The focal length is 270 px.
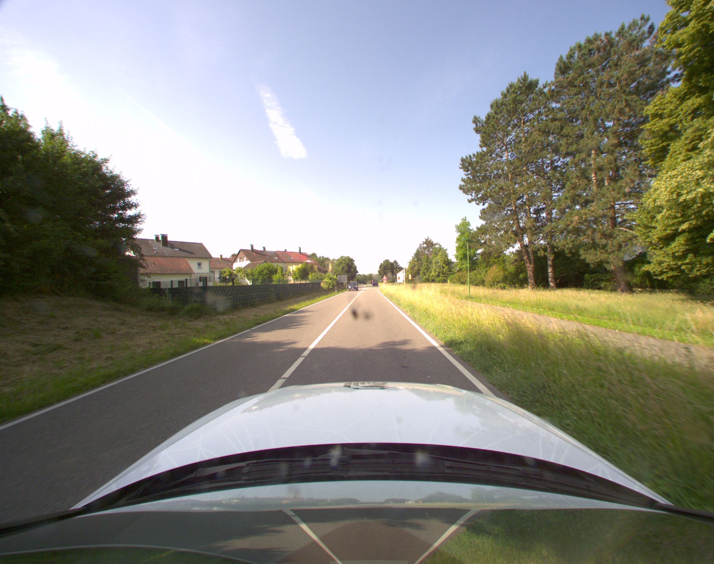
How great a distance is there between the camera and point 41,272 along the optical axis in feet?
28.1

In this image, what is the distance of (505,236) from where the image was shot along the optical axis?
24.3m

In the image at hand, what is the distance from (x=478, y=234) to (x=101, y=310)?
28910 mm

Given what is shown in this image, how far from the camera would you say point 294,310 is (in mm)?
16596

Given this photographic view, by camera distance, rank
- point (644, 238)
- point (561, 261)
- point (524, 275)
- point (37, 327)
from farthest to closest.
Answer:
point (524, 275), point (561, 261), point (644, 238), point (37, 327)

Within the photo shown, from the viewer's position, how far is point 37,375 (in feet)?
16.6

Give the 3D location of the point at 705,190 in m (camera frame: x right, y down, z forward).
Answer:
(10.43, -2.68, 8.11)

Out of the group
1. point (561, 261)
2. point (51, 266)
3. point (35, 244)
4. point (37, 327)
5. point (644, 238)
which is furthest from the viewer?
point (561, 261)

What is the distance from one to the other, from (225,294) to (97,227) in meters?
6.58

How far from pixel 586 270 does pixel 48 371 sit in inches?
1502

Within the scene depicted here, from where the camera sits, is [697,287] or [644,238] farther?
[697,287]

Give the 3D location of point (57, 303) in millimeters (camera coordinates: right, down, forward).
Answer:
(-9915, 731, 8688)

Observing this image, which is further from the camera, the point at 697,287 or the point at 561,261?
the point at 561,261

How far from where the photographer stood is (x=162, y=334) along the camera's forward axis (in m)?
8.58

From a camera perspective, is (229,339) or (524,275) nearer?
(229,339)

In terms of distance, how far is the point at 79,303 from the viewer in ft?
30.8

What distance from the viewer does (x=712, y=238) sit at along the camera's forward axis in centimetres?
981

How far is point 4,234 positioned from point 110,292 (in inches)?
209

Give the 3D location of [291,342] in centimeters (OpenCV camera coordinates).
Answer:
(-186, 162, 710)

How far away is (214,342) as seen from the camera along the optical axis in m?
8.03

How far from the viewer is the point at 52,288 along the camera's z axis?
29.6 feet

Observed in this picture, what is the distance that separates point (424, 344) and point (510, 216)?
25.1 m

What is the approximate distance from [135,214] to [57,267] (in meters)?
5.64
